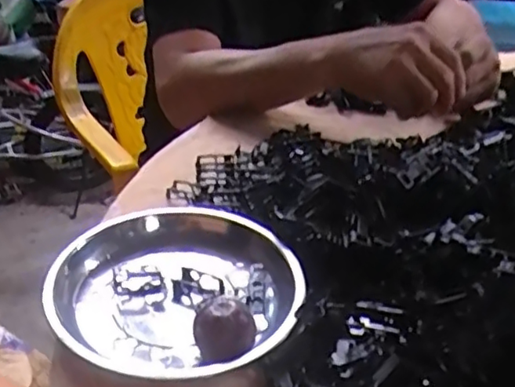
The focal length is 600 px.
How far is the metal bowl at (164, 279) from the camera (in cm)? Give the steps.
Endpoints: (41, 292), (306, 292)
Real size ≈ 20.2 cm
Size in pixels = 306 - 41 = 265 px
Depth = focal length · real size / size in pixels = 600 · 20.2 / 265 = 45.7 cm
